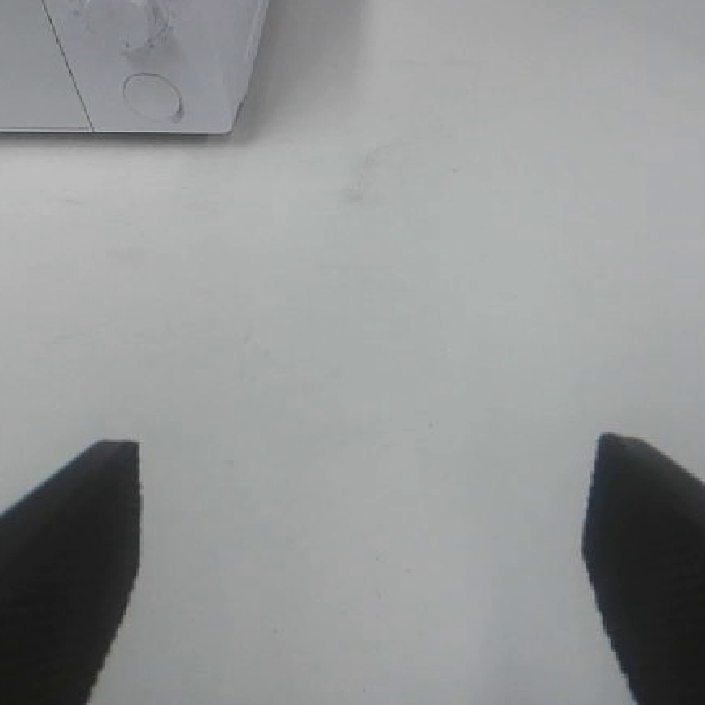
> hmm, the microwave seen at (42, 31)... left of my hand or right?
Pretty sure it's left.
